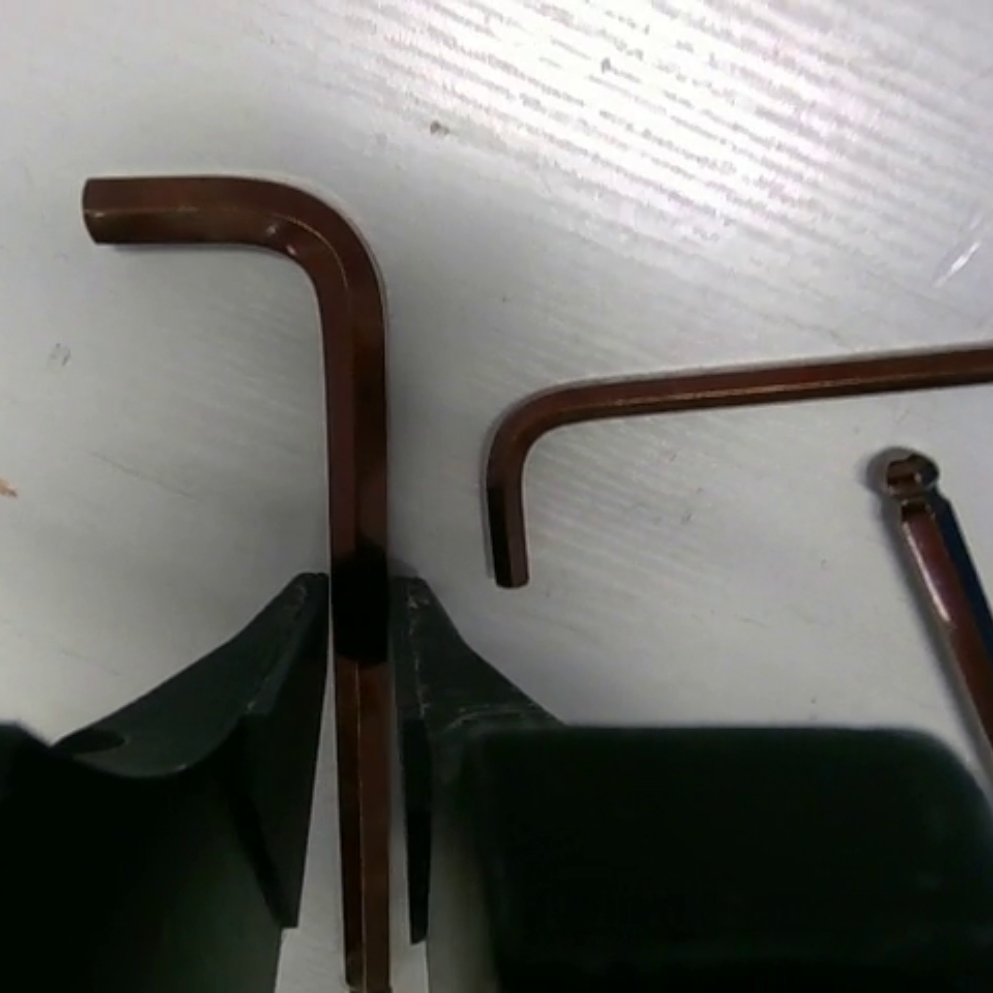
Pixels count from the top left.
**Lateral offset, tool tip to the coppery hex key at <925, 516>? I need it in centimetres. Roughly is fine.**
Maybe 9 centimetres right.

